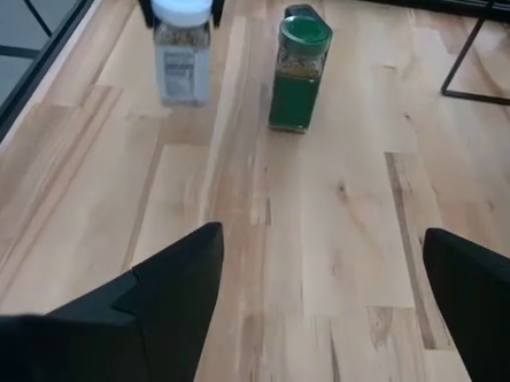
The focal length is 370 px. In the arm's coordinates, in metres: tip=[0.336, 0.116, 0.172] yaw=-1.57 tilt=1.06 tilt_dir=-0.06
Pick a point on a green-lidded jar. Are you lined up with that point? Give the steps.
Green-lidded jar: pixel (299, 69)
Going straight down, the gripper lands at: (278, 377)
Offset right in the image ~ 0.006 m
Offset up in the image ~ 0.226 m
Image right, in the arm's axes = (cos(yaw), sin(yaw)) = (cos(-1.57), sin(-1.57)) = (0.001, -1.000)
Image up, in the arm's axes = (-sin(yaw), cos(yaw)) = (1.000, 0.001)
Move = offset right * image right + offset up * image up = 0.006 * (0.001, -1.000) + 0.226 * (1.000, 0.001) = (0.226, -0.006) m
Target = tip + move = (0.336, 0.116) + (0.226, -0.006) = (0.562, 0.110) m
Distance to move = sqrt(0.226**2 + (-0.006)**2) = 0.226 m
Lined up (within 0.02 m)? 0.226 >= 0.02, so no
